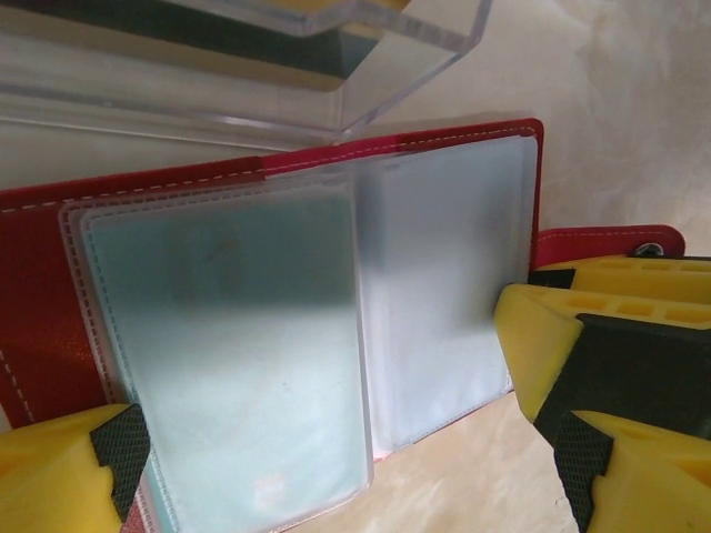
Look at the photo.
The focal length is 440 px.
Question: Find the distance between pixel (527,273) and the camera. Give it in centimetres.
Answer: 15.5 cm

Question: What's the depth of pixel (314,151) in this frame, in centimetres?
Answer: 10.4 cm

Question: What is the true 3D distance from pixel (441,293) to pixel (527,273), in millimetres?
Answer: 42 mm

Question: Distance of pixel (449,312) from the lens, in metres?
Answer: 0.137 m

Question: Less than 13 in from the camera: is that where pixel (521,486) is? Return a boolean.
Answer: true

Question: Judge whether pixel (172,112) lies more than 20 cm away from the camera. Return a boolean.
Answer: false

